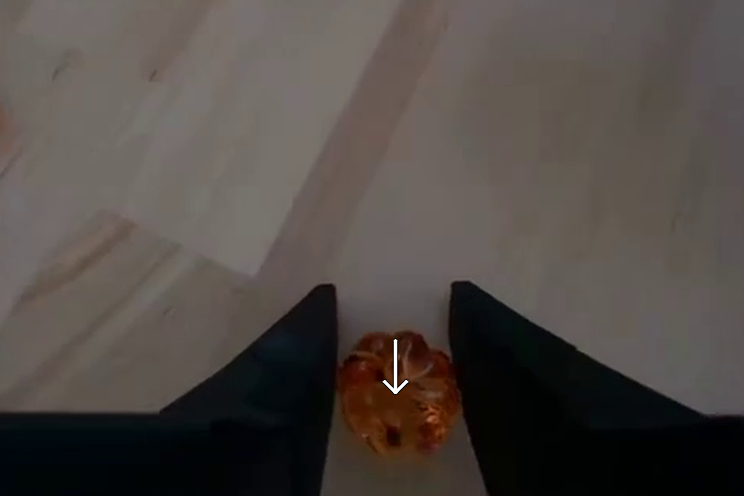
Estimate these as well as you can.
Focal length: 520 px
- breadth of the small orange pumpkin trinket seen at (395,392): 21 millimetres
